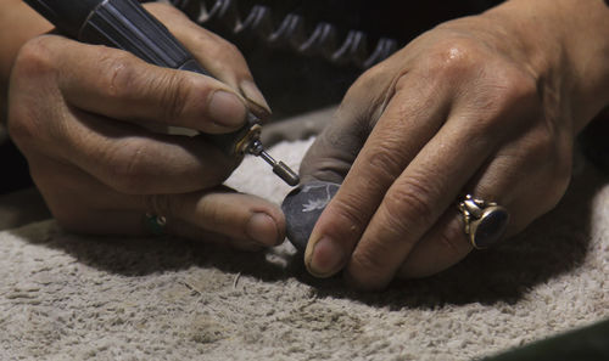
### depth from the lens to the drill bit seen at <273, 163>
around 33.4 cm

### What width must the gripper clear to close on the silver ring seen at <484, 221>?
around 1.8 cm

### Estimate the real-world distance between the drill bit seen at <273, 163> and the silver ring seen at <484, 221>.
around 7.8 cm

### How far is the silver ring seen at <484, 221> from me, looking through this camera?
around 30.7 cm

